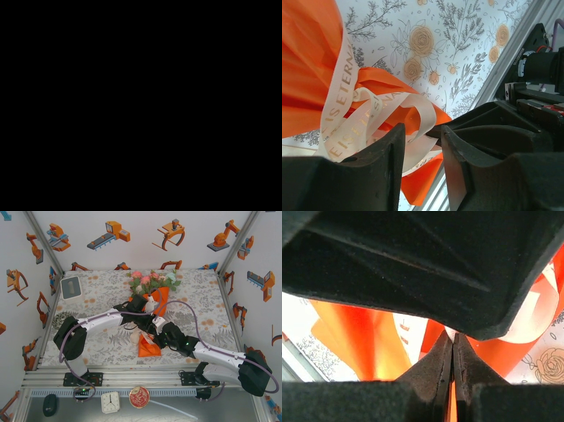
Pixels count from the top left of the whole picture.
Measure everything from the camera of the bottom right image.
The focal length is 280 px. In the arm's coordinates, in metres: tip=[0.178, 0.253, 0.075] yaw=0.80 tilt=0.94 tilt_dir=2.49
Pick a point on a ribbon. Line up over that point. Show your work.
Ribbon: at (487, 351)
Where the gripper would land: (469, 331)
Gap right in the picture ≈ 0.018 m
Gap up in the picture ≈ -0.009 m
Picture right, in the arm's axes = (cos(yaw), sin(yaw)) = (cos(0.80), sin(0.80)) = (0.697, 0.717)
Picture up, in the arm's axes = (-sin(yaw), cos(yaw)) = (-0.717, 0.697)
Move = gap right × picture right + gap up × picture up = 0.018 × (0.697, 0.717) + (-0.009) × (-0.717, 0.697) = (0.019, 0.007) m
New position = tip + move = (0.178, 0.253) + (0.019, 0.007) = (0.197, 0.260) m
Distance to move = √(0.019² + 0.007²) = 0.02025 m
Lined up before moving (within 0.02 m)? 0.02025 ≥ 0.02, so no
